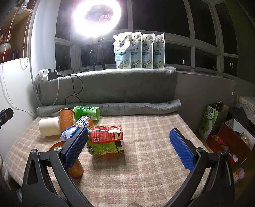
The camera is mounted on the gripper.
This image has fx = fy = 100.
Operator: What's the 3D distance the spot at pixel [86, 70] to the red-and-green packet @ [106, 140]? Tell me briefly.
Robot: About 108.0 centimeters apart.
Operator: how far away is the spot at pixel [193, 116] from the camera in this shot
Answer in a sentence.
Robot: It's about 53.2 centimeters away.
Operator: Need depth of the red-and-green packet @ [106, 140] from the camera. Tell me briefly.
Robot: Around 22.0 centimeters.
Operator: Please give distance of the spot at pixel [193, 116] from the spot at pixel [152, 83]. Tell me briefly.
Robot: Roughly 37.0 centimeters.
Operator: How far does the spot at pixel [165, 156] lie from the point of view of this shot? Tell me briefly.
Robot: 22.6 centimeters from the camera.
Operator: depth from camera for the spot at pixel [169, 119]
Tell me briefly.
Robot: Roughly 39.2 centimeters.
Operator: Identify whichever of the spot at pixel [61, 41] and the spot at pixel [152, 83] lies farther from the camera. Answer in a sentence.
Robot: That's the spot at pixel [61, 41].
Operator: Estimate depth: the spot at pixel [86, 70]. Tell me briefly.
Robot: Somewhere near 108.1 centimeters.
